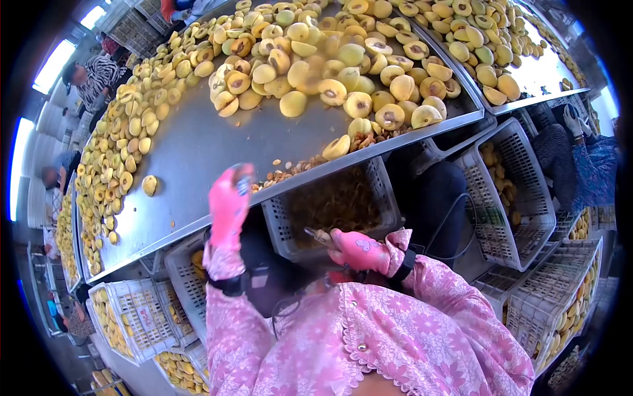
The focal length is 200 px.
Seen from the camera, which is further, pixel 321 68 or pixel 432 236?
pixel 321 68

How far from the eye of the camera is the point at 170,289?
73.8cm

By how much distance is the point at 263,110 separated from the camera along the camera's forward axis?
0.49 meters

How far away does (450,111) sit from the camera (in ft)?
1.40

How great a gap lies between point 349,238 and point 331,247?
0.05 m

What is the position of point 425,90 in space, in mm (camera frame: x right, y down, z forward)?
(257, -268, 397)

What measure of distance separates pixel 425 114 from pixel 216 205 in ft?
1.35

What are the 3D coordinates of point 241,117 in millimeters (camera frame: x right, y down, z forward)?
(-218, -226, 495)

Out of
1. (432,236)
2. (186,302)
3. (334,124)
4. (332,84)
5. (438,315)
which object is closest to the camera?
(438,315)

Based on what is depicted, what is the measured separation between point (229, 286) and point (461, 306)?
14.74 inches

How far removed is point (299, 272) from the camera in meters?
0.59

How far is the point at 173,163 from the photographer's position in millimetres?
533

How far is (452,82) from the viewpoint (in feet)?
1.26

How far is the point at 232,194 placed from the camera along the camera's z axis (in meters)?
0.28

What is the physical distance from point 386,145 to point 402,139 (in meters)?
0.04

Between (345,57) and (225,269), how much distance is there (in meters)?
0.52

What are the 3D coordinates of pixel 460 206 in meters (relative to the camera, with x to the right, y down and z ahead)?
(0.285, 0.014, 0.343)

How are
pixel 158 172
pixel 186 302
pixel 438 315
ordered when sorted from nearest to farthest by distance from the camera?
1. pixel 438 315
2. pixel 158 172
3. pixel 186 302

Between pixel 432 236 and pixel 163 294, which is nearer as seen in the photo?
pixel 432 236

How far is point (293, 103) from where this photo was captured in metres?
0.44

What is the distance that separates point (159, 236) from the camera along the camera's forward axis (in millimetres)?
514

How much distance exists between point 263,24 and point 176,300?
3.991 ft

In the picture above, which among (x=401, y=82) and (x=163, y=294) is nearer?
(x=401, y=82)
